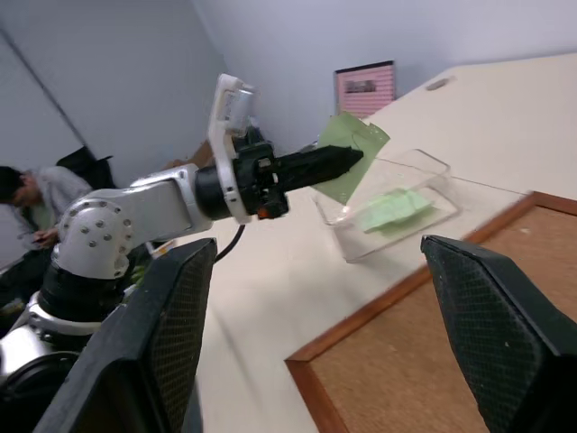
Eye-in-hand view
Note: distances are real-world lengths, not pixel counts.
| the spot at 513,338 to the spot at 94,316 straight line | 288 millimeters. |
| the spot at 513,338 camera distance | 62 millimeters. |
| distance between the spot at 434,209 and the spot at 236,382 | 267 millimeters. |
| the spot at 434,209 camera distance | 385 millimeters. |
| camera range to the spot at 91,277 | 263 millimeters. |
| farther from camera (the spot at 236,382 vs the spot at 447,320) | The spot at 236,382. |
| depth reading for the spot at 94,316 | 273 millimeters. |
| measured depth of the spot at 328,307 | 340 millimeters. |
